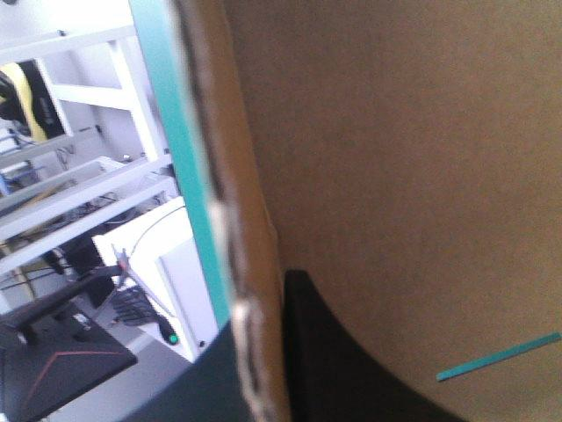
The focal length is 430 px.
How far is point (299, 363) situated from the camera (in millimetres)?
76

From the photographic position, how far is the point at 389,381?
0.227 ft

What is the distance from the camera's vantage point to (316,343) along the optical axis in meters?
0.08

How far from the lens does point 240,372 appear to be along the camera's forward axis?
0.07 meters

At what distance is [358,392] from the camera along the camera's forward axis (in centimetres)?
6.5

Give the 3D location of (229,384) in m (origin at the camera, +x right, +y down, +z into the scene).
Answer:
(-0.007, 0.030, 0.067)

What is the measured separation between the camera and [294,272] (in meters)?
0.12

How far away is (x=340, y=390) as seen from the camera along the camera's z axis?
0.214 feet

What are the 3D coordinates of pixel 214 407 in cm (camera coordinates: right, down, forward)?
(-0.9, 3.0, 6.1)

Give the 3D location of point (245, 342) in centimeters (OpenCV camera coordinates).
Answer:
(-0.6, 2.9, 8.1)

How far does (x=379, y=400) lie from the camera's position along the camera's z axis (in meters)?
0.06

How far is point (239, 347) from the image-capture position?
0.08m
